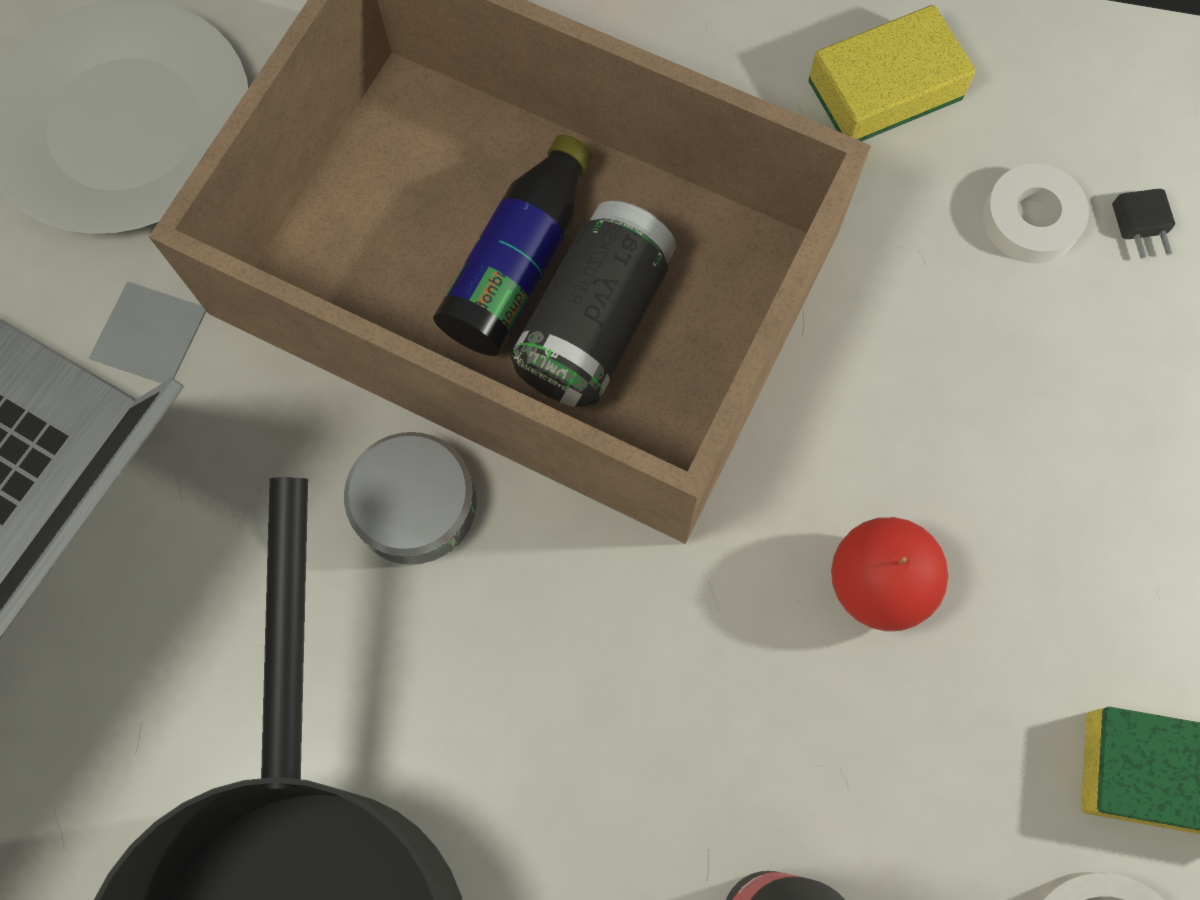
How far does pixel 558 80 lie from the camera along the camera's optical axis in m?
0.870

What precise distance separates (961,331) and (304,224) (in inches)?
18.97

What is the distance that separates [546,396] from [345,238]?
0.633ft

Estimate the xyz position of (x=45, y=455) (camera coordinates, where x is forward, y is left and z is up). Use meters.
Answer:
(0.842, 0.379, -0.004)

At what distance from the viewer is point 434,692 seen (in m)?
0.805

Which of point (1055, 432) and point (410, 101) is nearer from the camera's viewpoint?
point (1055, 432)

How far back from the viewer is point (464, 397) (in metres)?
0.761

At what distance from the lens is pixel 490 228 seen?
2.792 feet

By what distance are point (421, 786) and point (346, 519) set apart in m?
0.185

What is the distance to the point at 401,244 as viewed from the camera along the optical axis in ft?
2.947

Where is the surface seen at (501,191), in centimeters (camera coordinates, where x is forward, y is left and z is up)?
(91.0, 7.3, 19.1)

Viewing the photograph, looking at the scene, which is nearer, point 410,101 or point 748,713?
point 748,713

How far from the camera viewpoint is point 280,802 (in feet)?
2.563

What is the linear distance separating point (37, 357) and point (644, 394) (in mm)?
427

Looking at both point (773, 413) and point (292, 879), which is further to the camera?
point (773, 413)

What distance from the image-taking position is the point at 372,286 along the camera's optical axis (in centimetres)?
88.9

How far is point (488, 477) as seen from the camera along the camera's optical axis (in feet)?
2.782
